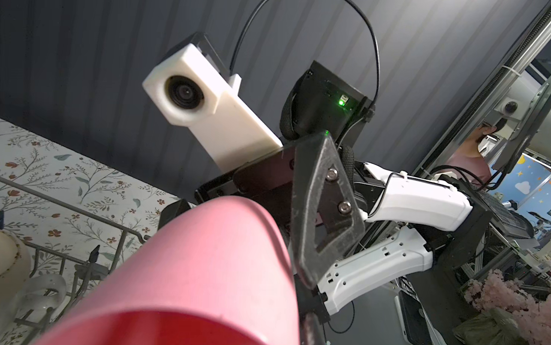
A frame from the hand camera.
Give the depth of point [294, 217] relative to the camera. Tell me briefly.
The distance between the lens and point [294, 217] is 115 millimetres.
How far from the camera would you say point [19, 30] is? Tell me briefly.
Point [19, 30] has a depth from the camera of 569 millimetres.
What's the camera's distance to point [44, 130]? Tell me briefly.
In camera coordinates, point [44, 130] has a depth of 657 millimetres.
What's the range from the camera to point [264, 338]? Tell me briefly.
Point [264, 338] has a depth from the camera of 59 millimetres.
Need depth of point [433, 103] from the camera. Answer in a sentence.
The distance from the camera to point [433, 103] comes out to 583 millimetres.
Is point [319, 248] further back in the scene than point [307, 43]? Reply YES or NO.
NO
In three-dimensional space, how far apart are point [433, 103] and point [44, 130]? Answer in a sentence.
Measured point to point, point [433, 103] and point [44, 130] are 930 millimetres apart.
